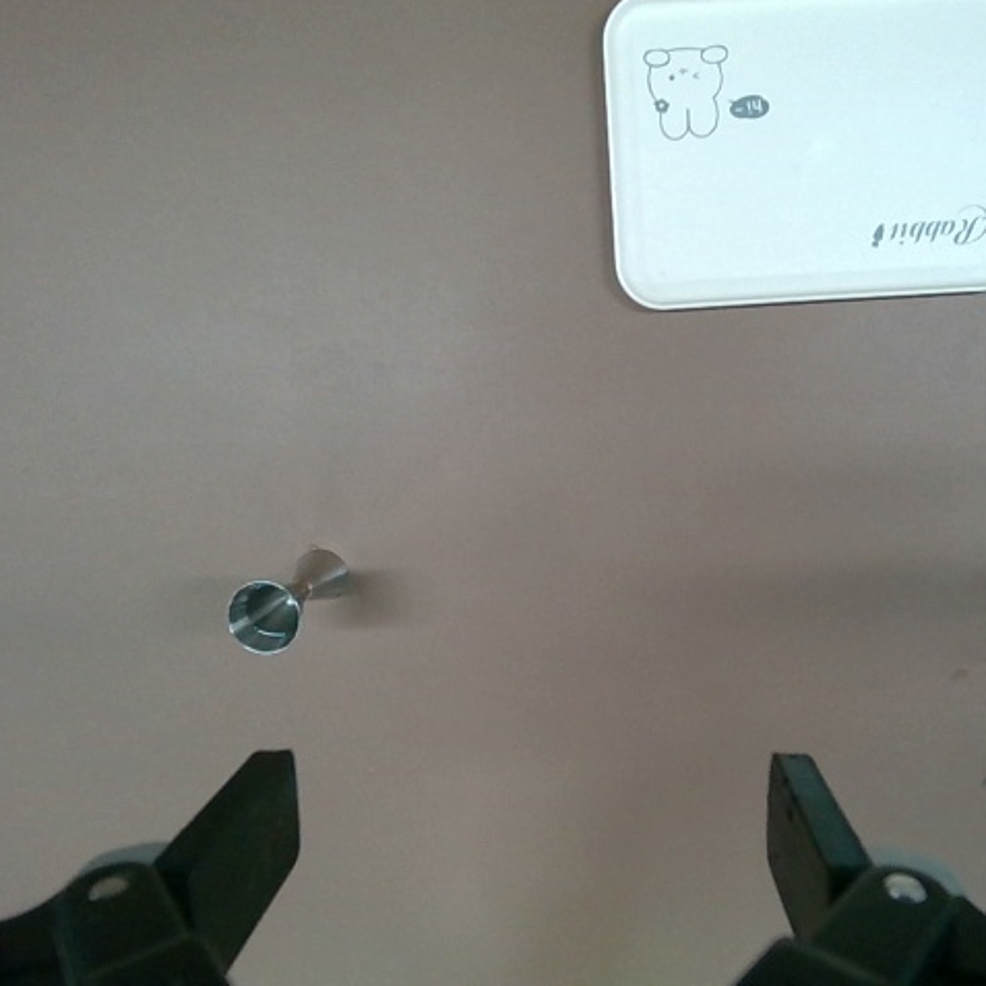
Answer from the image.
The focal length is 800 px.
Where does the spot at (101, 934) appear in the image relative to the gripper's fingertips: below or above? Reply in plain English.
The spot at (101, 934) appears below the gripper's fingertips in the image.

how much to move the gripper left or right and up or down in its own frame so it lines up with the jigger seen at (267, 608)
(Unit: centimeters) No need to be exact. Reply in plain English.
In the gripper's own frame, pointing the fingers straight at the jigger seen at (267, 608) calls for a shift of 20 cm left and 4 cm down.

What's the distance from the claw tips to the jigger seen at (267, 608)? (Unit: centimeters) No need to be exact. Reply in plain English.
From the fingertips, the distance to the jigger seen at (267, 608) comes to 42 cm.

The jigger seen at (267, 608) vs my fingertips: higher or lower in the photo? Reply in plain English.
The jigger seen at (267, 608) is higher in the photo.

